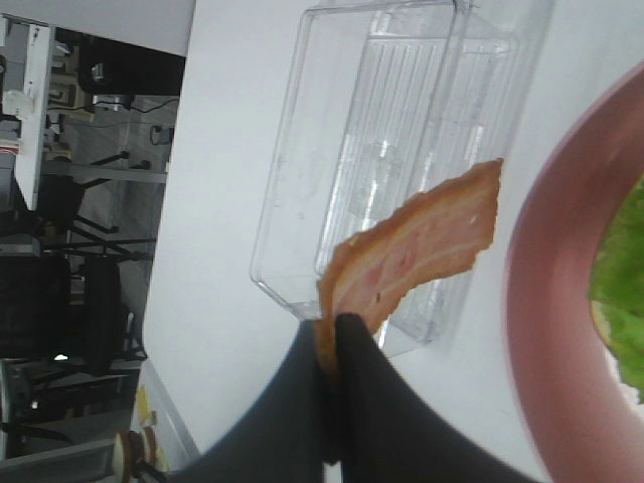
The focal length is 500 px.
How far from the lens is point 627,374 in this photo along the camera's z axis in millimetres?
176

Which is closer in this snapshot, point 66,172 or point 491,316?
point 491,316

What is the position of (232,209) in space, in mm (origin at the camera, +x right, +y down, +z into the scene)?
(-88, -13, 498)

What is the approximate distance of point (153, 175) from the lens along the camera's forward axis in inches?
111.30

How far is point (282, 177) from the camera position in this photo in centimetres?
34.6

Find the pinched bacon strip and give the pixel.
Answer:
(423,253)

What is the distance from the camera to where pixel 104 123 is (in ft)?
13.471

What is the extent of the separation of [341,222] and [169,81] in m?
1.249

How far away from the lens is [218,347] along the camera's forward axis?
1.659 feet

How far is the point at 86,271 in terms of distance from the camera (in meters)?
2.413

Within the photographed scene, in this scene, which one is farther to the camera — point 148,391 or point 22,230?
point 22,230

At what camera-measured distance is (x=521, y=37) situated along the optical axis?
0.247 m

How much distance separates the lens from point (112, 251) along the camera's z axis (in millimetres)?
2978

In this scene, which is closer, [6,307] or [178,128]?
[178,128]

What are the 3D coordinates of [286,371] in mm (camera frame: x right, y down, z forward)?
(-6, 27, 92)

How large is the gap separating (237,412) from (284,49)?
328 millimetres

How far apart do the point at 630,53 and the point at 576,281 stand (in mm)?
96

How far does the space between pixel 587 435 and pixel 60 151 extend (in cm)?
424.7
